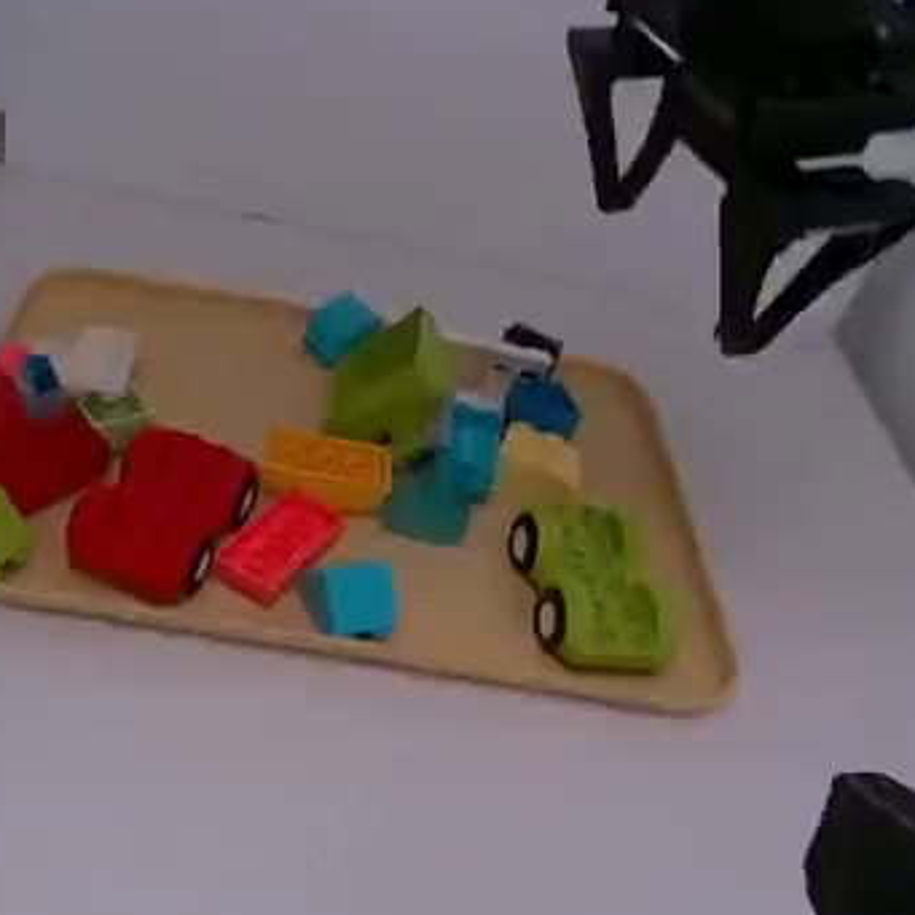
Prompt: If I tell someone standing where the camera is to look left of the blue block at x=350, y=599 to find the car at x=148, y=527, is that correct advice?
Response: Yes.

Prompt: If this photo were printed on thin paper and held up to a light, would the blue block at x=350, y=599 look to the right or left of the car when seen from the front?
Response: Right.

